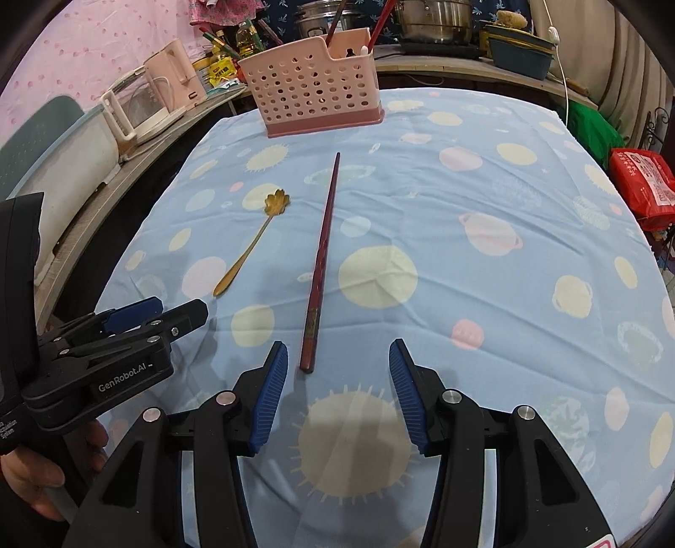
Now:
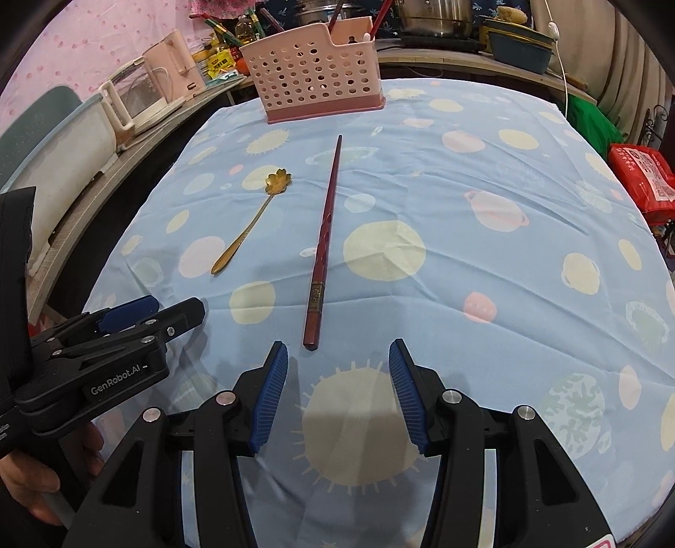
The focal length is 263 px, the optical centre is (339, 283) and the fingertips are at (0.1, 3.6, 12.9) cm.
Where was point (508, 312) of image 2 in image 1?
[496, 339]
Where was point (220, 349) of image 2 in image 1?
[221, 368]
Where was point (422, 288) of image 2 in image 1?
[413, 315]
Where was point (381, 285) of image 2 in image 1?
[373, 312]
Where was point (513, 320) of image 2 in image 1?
[500, 346]
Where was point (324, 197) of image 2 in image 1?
[321, 219]
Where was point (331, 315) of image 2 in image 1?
[326, 340]
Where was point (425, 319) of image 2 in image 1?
[414, 345]
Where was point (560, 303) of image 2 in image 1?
[550, 328]
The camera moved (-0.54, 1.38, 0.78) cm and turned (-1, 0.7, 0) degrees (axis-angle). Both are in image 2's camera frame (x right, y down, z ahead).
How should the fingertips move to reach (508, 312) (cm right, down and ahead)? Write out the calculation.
In image 1: (496, 339)
Lens distortion: too large to triangulate
Depth by eye ~ 12.5 cm
Right of the camera ~ 9.6 cm
Down from the camera ~ 1.7 cm
From the fingertips = (right, down, depth) - fingertips = (9.6, 1.7, 12.5) - (0.1, 3.6, 12.9) = (9.5, -1.9, -0.4) cm
Between the fingers? no
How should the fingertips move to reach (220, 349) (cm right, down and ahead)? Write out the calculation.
In image 1: (221, 368)
Lens distortion: too large to triangulate
Depth by eye ~ 15.1 cm
Right of the camera ~ -7.6 cm
Down from the camera ~ 4.2 cm
From the fingertips = (right, down, depth) - fingertips = (-7.6, 4.2, 15.1) - (0.1, 3.6, 12.9) = (-7.7, 0.6, 2.2) cm
Between the fingers? no
